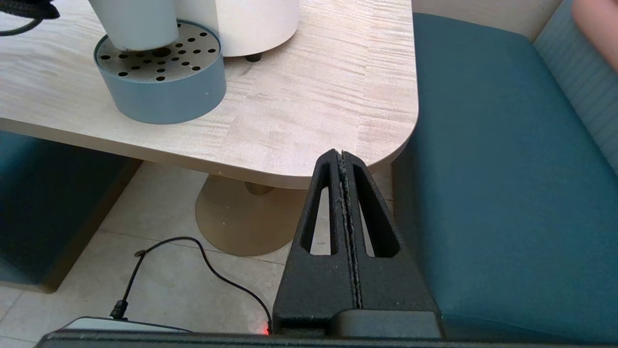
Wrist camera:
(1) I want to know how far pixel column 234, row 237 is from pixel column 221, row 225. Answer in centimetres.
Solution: 6.3 centimetres.
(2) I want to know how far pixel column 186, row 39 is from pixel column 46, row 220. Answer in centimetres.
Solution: 71.9 centimetres.
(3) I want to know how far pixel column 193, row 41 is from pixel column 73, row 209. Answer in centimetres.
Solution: 76.3 centimetres.
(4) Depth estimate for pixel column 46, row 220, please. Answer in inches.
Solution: 29.6 inches.
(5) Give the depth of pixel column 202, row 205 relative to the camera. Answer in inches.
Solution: 41.7 inches.
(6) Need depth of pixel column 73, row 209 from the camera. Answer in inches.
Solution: 32.8 inches.
